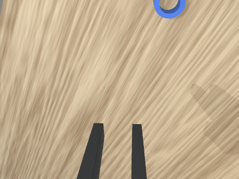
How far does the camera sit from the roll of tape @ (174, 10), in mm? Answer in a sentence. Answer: The roll of tape lies at roughly 331 millimetres from the camera.
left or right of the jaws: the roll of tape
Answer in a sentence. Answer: The lateral correction needed for the roll of tape is to the right.
